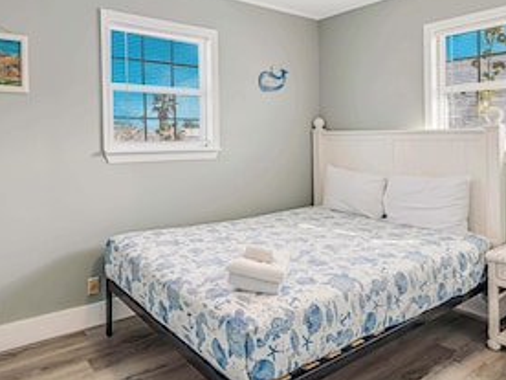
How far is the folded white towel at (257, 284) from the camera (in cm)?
185.4
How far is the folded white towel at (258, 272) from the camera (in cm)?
185.4
